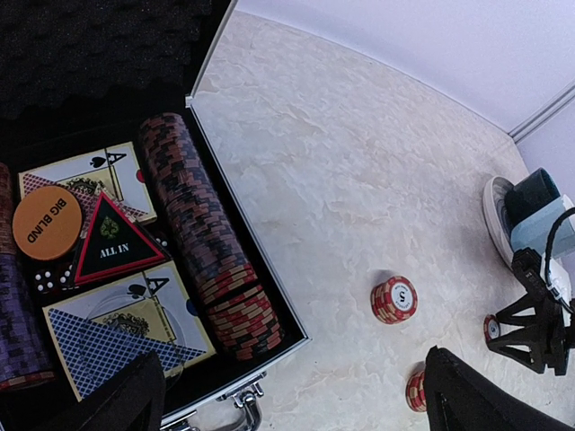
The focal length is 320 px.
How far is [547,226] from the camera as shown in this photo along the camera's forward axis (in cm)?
34.1

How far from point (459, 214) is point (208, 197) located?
345mm

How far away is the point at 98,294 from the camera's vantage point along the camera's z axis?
159 millimetres

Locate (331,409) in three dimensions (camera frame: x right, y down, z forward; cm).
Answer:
(3.2, 14.6, 21.0)

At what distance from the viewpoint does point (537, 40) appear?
1.485ft

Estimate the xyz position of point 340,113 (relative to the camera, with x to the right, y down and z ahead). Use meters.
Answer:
(0.064, -0.126, 0.374)

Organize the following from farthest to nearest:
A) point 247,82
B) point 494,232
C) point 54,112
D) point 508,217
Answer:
point 508,217 > point 494,232 > point 247,82 > point 54,112

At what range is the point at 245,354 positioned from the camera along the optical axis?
0.550 ft

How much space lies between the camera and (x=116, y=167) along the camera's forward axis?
0.649 ft

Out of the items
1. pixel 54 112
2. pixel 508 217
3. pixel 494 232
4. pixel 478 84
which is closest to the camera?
pixel 54 112

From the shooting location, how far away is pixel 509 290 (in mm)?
377

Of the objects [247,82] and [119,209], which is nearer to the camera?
[119,209]

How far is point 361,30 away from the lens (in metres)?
0.474

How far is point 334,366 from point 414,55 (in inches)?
21.97

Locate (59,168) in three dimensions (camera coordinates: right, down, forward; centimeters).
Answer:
(-15.8, -3.3, 17.8)

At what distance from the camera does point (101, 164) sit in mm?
193

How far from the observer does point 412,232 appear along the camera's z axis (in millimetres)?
332

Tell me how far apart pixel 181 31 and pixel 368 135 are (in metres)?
0.262

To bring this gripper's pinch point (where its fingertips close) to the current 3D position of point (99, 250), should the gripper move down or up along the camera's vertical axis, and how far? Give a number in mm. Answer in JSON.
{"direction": "up", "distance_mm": 30}

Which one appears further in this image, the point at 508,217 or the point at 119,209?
the point at 508,217

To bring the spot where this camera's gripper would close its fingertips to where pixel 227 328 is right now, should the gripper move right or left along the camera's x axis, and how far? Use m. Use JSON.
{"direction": "left", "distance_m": 0.036}

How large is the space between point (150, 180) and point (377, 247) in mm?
213

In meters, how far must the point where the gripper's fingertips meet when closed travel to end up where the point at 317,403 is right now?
0.146

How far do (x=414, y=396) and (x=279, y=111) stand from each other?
0.312 meters

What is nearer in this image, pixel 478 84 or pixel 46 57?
pixel 46 57

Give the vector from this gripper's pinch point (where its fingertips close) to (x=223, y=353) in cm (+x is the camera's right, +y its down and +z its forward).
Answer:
(-4.0, 3.1, 8.1)

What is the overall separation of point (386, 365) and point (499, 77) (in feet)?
2.191
